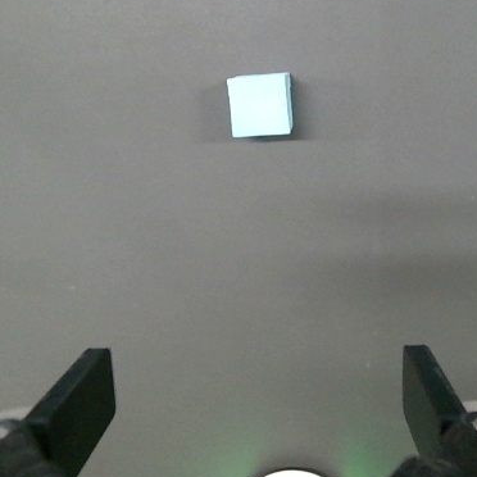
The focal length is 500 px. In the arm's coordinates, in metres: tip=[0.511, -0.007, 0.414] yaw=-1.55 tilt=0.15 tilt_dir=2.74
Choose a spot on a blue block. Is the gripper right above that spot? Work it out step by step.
Blue block: pixel (259, 96)
Where the gripper would land: (304, 164)
Gap right in the image ≈ -0.041 m
Gap up in the image ≈ 0.080 m
Image right, in the arm's axes = (cos(yaw), sin(yaw)) = (cos(-1.55), sin(-1.55)) = (0.021, -1.000)
Image up, in the arm's axes = (-sin(yaw), cos(yaw)) = (1.000, 0.021)
Move = gap right × image right + gap up × image up = -0.041 × (0.021, -1.000) + 0.080 × (1.000, 0.021) = (0.079, 0.043) m
New position = tip + move = (0.511, -0.007) + (0.079, 0.043) = (0.590, 0.036) m
Distance to move = √(0.079² + 0.043²) = 0.090 m
Lined up (within 0.02 m)? 0.090 ≥ 0.02, so no
